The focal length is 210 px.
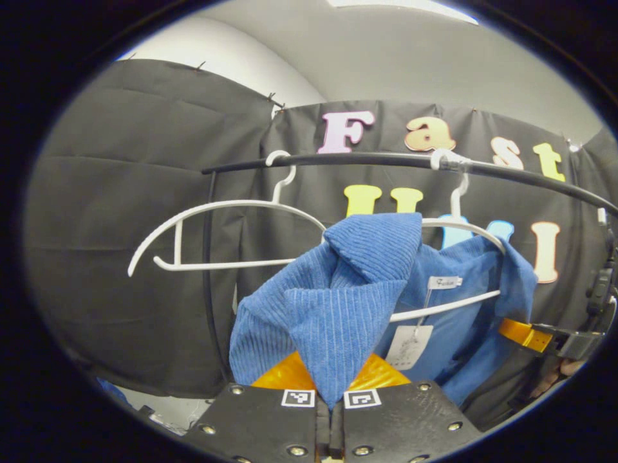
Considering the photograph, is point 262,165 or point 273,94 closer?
point 262,165

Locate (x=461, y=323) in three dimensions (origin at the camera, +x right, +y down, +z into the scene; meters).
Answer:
(0.205, 0.143, 0.196)

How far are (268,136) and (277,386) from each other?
4.422ft

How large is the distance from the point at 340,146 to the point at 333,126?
0.18 meters

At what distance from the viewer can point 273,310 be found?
13.9 centimetres

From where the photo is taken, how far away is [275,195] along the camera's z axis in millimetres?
320

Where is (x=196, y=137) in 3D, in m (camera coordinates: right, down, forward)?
(-0.589, -0.541, 0.829)

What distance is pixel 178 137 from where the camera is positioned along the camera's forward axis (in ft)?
2.46

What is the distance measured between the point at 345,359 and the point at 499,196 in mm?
953

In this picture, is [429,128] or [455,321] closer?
[455,321]

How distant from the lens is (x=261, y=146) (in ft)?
3.79

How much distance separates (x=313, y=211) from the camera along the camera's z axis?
0.95 metres

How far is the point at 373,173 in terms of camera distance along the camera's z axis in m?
0.90

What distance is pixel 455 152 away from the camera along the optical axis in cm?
71.1

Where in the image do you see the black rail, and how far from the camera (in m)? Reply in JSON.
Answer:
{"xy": [367, 159], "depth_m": 0.242}

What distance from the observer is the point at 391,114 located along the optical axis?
889 mm

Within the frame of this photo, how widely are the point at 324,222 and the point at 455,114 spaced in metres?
0.99

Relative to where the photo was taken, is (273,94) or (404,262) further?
(273,94)

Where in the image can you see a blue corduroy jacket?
(335, 301)
